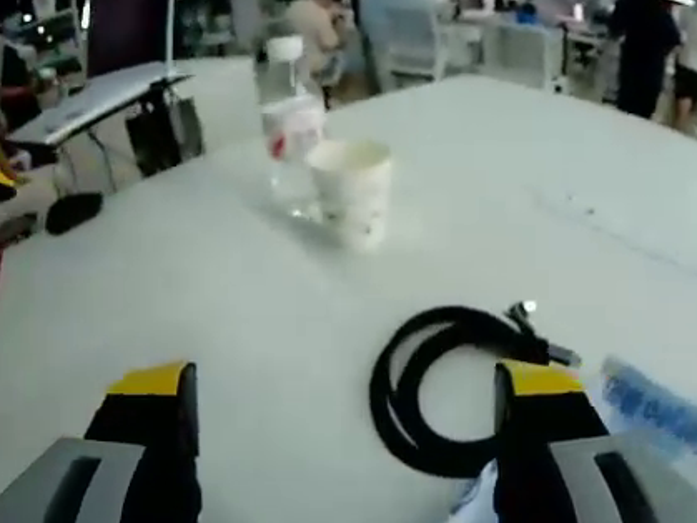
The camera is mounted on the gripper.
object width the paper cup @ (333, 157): 5.6 cm
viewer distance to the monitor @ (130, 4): 47.9 cm
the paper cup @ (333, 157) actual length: 9.0 cm
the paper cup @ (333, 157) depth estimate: 29.9 cm
